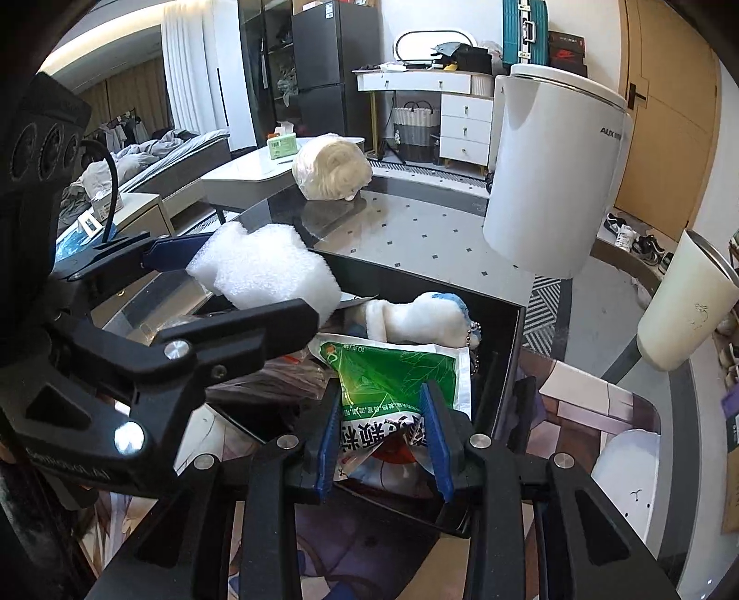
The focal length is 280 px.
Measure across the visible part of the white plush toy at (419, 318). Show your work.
True size ≈ 7.0 cm
Edges: (348, 313), (474, 322)
Size in the image = sqrt((474 - 348)^2 + (322 - 313)^2) = 126 px
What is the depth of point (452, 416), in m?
0.093
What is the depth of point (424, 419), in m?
0.103
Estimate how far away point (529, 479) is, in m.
0.064
